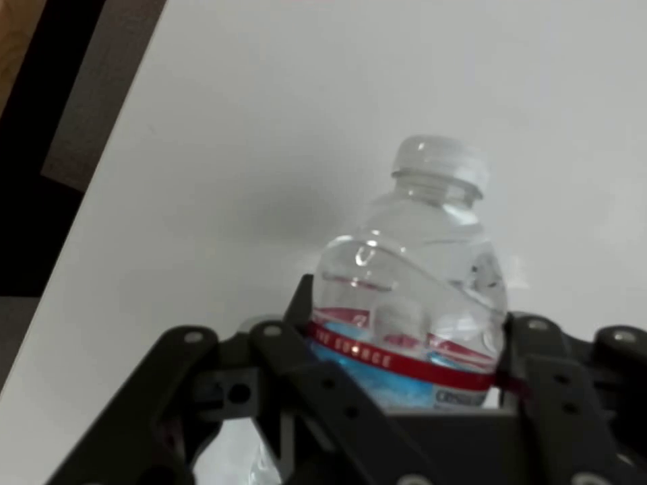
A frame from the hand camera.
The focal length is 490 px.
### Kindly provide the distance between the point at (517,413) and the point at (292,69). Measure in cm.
approx. 16cm

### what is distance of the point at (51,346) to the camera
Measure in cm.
approx. 21cm

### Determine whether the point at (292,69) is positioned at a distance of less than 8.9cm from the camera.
nope

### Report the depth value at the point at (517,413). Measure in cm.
approx. 10cm

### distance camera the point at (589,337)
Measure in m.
approx. 0.19m

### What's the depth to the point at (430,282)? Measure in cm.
approx. 13cm

